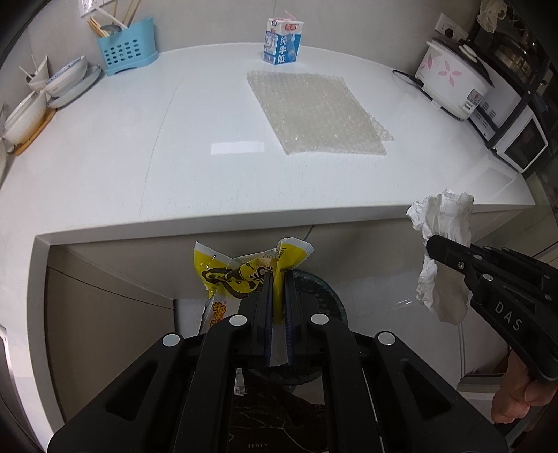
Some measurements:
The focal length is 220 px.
the surface at x=324, y=147 → the surface at x=410, y=75 length: 64 centimeters.
the surface at x=410, y=75 observed depth: 49 centimeters.
estimated depth of the surface at x=324, y=147: 25 centimeters.
camera depth of the surface at x=449, y=253: 11 centimeters.
the surface at x=174, y=179 depth: 21 centimeters.
